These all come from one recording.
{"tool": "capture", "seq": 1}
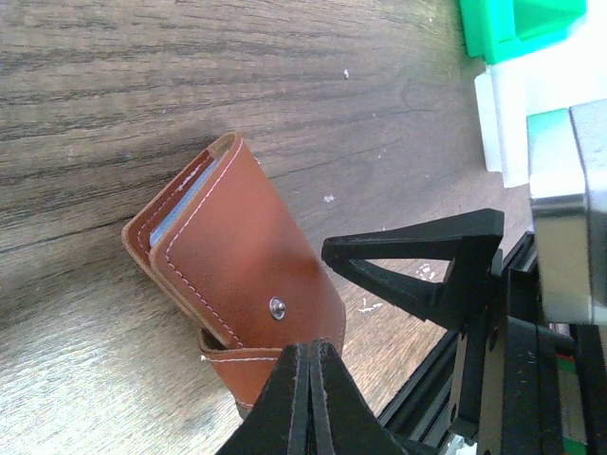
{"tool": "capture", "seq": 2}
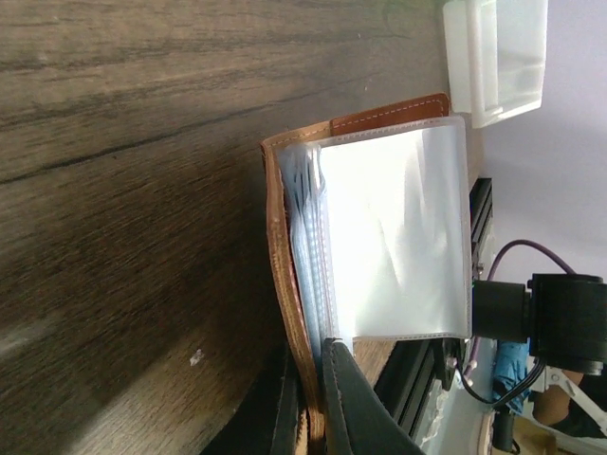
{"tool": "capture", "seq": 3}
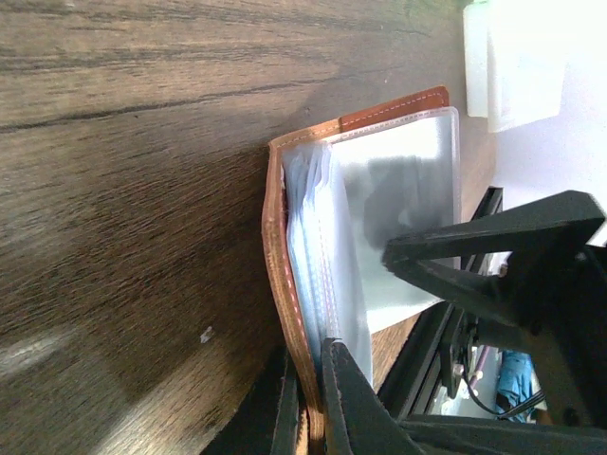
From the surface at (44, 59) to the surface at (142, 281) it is 51 mm.
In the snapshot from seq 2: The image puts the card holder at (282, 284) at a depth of 82 mm.
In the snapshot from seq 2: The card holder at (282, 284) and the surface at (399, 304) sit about 57 mm from each other.
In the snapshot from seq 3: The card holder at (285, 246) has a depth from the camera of 88 mm.
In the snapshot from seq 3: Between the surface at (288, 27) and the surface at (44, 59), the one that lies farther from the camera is the surface at (288, 27).
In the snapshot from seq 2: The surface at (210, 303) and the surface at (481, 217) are 533 mm apart.
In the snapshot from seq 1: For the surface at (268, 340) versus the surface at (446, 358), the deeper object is the surface at (446, 358).
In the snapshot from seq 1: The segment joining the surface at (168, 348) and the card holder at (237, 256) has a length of 52 mm.
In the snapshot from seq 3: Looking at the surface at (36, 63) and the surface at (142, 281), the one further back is the surface at (142, 281).
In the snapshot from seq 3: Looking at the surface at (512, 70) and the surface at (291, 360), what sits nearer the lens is the surface at (291, 360).
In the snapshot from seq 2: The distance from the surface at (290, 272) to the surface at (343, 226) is 35 mm.
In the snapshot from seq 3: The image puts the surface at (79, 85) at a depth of 76 mm.
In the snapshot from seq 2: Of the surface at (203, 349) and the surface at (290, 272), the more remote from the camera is the surface at (203, 349).
